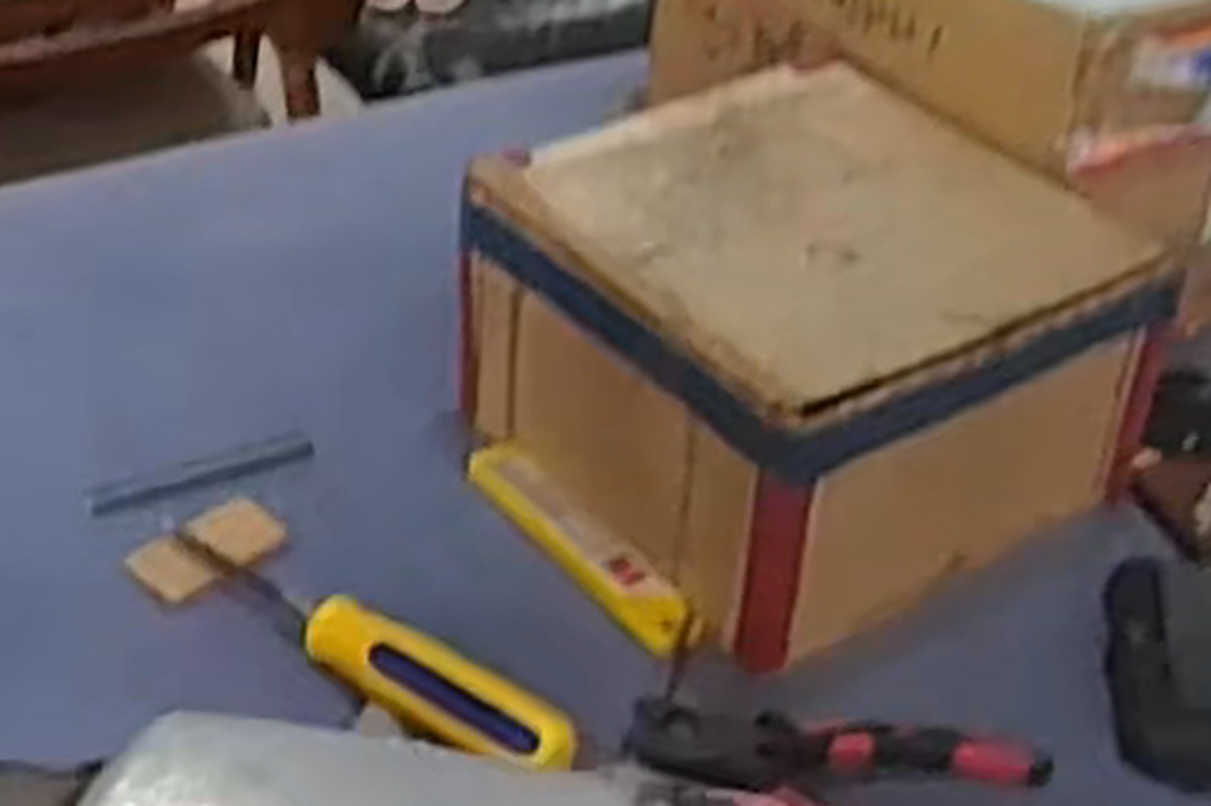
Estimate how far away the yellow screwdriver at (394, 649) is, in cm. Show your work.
Edges: (169, 537), (583, 745)
Physical size across the line of sight ≈ 17.7 cm
Apparent size = √((583 - 169)² + (745 - 537)²) = 463 px
Focal length ≈ 1850 px
Distance = focal length · physical size / apparent size = 1850 · 17.7 / 463 = 70.7 cm
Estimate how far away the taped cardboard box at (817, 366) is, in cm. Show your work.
Edges: (461, 357), (1164, 357)
Physical size across the line of sight ≈ 30.8 cm
Apparent size = 1164 - 461 = 703 px
Distance = focal length · physical size / apparent size = 1850 · 30.8 / 703 = 81.1 cm
